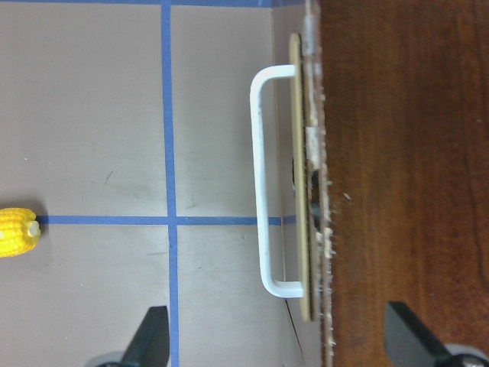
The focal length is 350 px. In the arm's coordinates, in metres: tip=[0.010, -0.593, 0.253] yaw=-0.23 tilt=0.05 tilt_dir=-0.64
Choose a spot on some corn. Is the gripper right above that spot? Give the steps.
Corn: at (19, 227)
Going straight down, the gripper lands at: (258, 244)
Offset right in the image: about -0.240 m
Offset up in the image: about -0.009 m (measured in the arm's xy plane; from this camera angle, the point appears above the landing spot)
Image right, in the arm's axes = (cos(yaw), sin(yaw)) = (cos(-0.23), sin(-0.23)) = (0.974, -0.228)
Image up, in the arm's axes = (-sin(yaw), cos(yaw)) = (0.228, 0.974)
Move = offset right * image right + offset up * image up = -0.240 * (0.974, -0.228) + (-0.009) * (0.228, 0.974) = (-0.236, 0.046) m
Goal = tip + move = (0.010, -0.593) + (-0.236, 0.046) = (-0.226, -0.547) m
Length of the move = sqrt((-0.236)^2 + 0.046^2) = 0.240 m
Lined up (within 0.02 m)? 0.240 >= 0.02, so no
